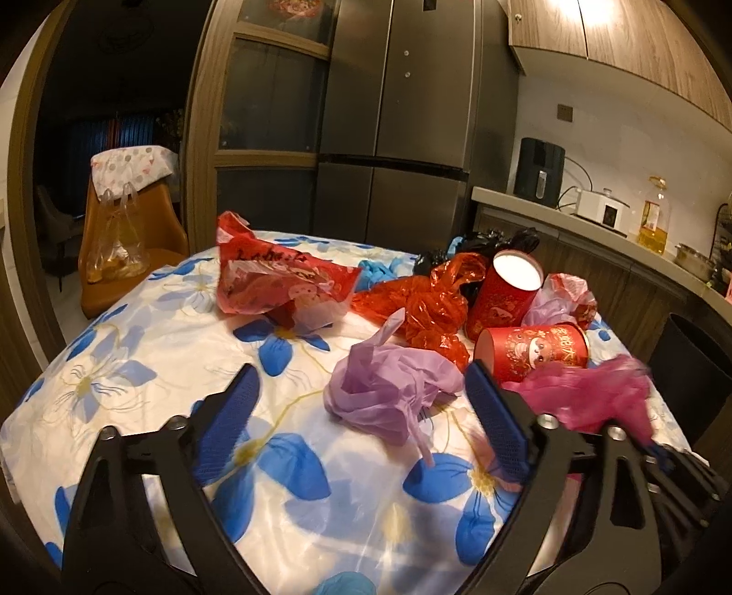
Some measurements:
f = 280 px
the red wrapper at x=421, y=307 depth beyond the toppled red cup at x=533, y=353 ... 6 centimeters
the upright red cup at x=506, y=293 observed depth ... 22 centimeters
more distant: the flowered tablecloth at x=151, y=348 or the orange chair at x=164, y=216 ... the orange chair
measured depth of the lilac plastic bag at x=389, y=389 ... 15 centimeters
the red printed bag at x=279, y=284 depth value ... 22 centimeters
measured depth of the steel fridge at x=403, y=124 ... 86 centimeters
